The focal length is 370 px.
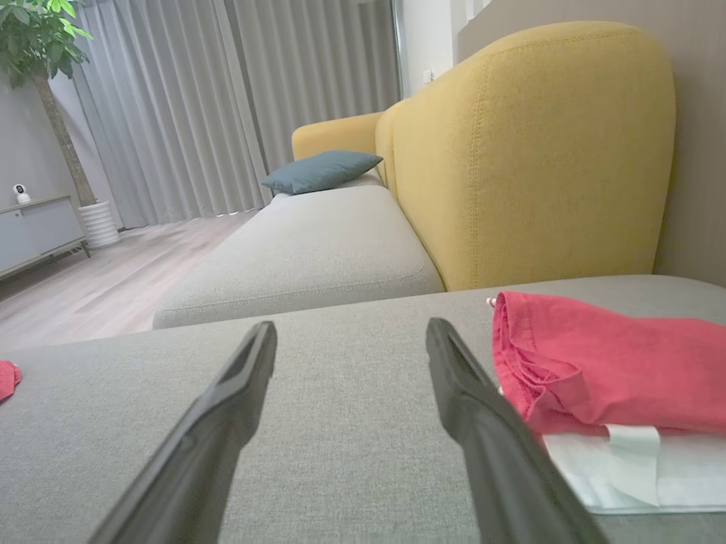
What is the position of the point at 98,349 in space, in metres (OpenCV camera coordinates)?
(-0.341, 0.099, 0.454)

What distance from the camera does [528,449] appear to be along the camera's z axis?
0.217ft

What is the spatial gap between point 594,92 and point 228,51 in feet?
12.10

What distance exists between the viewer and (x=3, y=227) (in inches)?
83.68

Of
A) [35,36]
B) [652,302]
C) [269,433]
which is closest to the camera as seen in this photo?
[269,433]

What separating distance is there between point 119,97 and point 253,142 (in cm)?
130.1

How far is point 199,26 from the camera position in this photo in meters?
3.32

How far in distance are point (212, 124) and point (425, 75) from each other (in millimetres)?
2180

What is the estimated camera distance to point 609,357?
24.6cm

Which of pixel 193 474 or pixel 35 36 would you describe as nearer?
pixel 193 474

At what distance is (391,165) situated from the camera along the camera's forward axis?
5.643 feet

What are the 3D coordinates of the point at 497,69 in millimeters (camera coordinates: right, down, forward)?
(179, -269, 522)

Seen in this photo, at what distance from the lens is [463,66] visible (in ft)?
2.03

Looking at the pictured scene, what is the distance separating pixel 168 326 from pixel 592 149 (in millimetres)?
733

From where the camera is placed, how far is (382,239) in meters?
0.81

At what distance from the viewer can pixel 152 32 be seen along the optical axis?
130.83 inches

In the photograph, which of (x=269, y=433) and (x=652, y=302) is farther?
(x=652, y=302)
